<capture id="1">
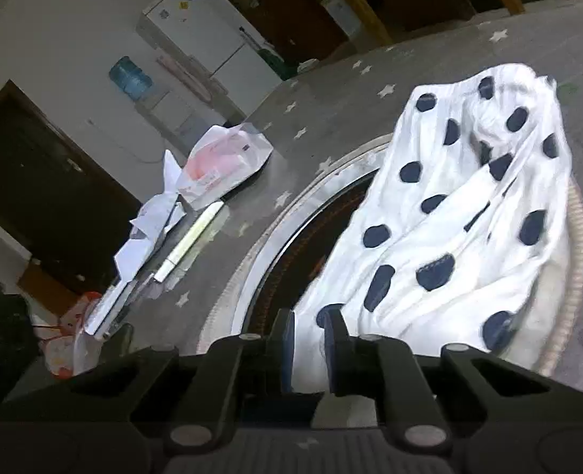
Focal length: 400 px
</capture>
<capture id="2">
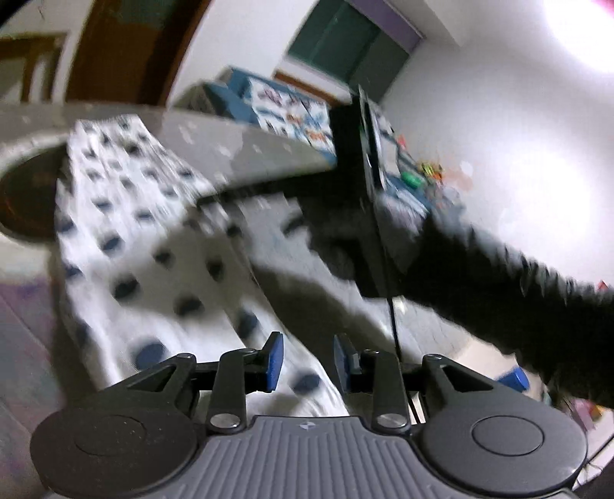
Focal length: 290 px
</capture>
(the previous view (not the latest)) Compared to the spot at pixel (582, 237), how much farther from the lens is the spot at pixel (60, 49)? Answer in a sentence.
The front-to-back separation from the spot at pixel (582, 237) back to the spot at pixel (60, 49) is 2698 millimetres.
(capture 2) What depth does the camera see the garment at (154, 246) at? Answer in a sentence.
The camera sees the garment at (154, 246) at a depth of 224 millimetres.
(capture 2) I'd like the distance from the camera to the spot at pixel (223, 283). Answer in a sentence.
The picture puts the spot at pixel (223, 283) at a depth of 231 millimetres.
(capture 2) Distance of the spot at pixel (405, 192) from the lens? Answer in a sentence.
The estimated depth of the spot at pixel (405, 192) from the camera is 2620 millimetres.
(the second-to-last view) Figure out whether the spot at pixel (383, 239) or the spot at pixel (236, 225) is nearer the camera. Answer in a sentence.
Between the spot at pixel (383, 239) and the spot at pixel (236, 225), the nearer to the camera turns out to be the spot at pixel (383, 239).
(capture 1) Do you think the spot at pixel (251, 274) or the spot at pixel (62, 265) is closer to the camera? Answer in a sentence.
Measured from the camera, the closer of the spot at pixel (251, 274) and the spot at pixel (62, 265) is the spot at pixel (251, 274).
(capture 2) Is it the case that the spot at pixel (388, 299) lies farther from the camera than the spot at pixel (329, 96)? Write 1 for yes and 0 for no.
0
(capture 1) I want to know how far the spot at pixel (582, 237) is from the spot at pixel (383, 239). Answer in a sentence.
The Euclidean distance from the spot at pixel (582, 237) to the spot at pixel (383, 239) measures 134 millimetres.
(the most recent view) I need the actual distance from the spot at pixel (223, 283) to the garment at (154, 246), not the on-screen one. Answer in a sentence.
From the spot at pixel (223, 283) to the garment at (154, 246) it is 73 millimetres.
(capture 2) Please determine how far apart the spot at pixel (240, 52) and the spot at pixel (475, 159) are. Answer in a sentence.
The spot at pixel (240, 52) and the spot at pixel (475, 159) sit about 2561 millimetres from each other.
